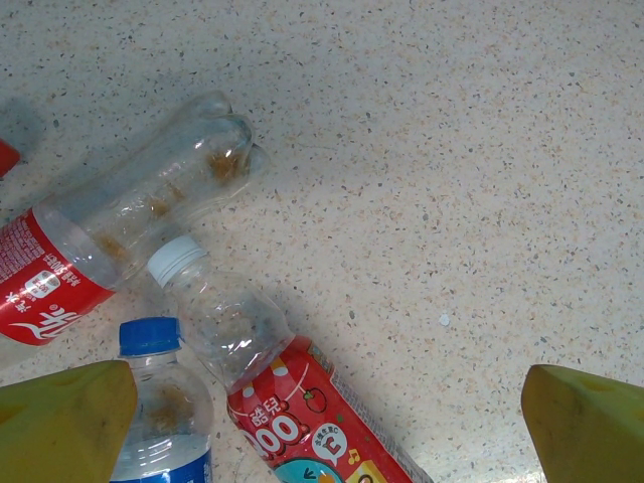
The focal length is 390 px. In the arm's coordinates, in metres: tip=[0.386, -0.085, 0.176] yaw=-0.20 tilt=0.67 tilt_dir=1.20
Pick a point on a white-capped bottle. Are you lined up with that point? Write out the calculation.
White-capped bottle: at (267, 367)
Spot straight below the gripper: (298, 346)
Offset right in the picture ≈ -0.016 m
Offset up in the picture ≈ -0.009 m
Picture right, in the arm's axes = (cos(yaw), sin(yaw)) = (cos(-0.20), sin(-0.20)) = (0.980, -0.199)
Picture up, in the arm's axes = (-sin(yaw), cos(yaw)) = (0.199, 0.980)
Move = offset right × picture right + offset up × picture up = -0.016 × (0.980, -0.199) + (-0.009) × (0.199, 0.980) = (-0.017, -0.006) m
Target = tip + move = (0.386, -0.085) + (-0.017, -0.006) = (0.369, -0.091) m
Length of the move = √((-0.017)² + (-0.006)²) = 0.018 m
Lined up (within 0.02 m)? 0.018 < 0.02, so yes
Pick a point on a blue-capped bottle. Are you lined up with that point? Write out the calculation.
Blue-capped bottle: at (162, 404)
Spot straight below the gripper: (298, 346)
Offset right in the picture ≈ -0.069 m
Offset up in the picture ≈ -0.029 m
Picture right, in the arm's axes = (cos(yaw), sin(yaw)) = (cos(-0.20), sin(-0.20)) = (0.980, -0.199)
Picture up, in the arm's axes = (-sin(yaw), cos(yaw)) = (0.199, 0.980)
Move = offset right × picture right + offset up × picture up = -0.069 × (0.980, -0.199) + (-0.029) × (0.199, 0.980) = (-0.073, -0.015) m
Target = tip + move = (0.386, -0.085) + (-0.073, -0.015) = (0.313, -0.100) m
Length of the move = √((-0.073)² + (-0.015)²) = 0.075 m
Lined up (within 0.02 m)? 0.075 ≥ 0.02, so no
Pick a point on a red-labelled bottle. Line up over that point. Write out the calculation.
Red-labelled bottle: at (122, 236)
Spot straight below the gripper: (298, 346)
Offset right in the picture ≈ -0.095 m
Offset up in the picture ≈ 0.056 m
Picture right, in the arm's axes = (cos(yaw), sin(yaw)) = (cos(-0.20), sin(-0.20)) = (0.980, -0.199)
Picture up, in the arm's axes = (-sin(yaw), cos(yaw)) = (0.199, 0.980)
Move = offset right × picture right + offset up × picture up = -0.095 × (0.980, -0.199) + 0.056 × (0.199, 0.980) = (-0.082, 0.074) m
Target = tip + move = (0.386, -0.085) + (-0.082, 0.074) = (0.304, -0.011) m
Length of the move = √((-0.082)² + 0.074²) = 0.110 m
Already lined up (within 0.02 m)? 0.110 ≥ 0.02, so no
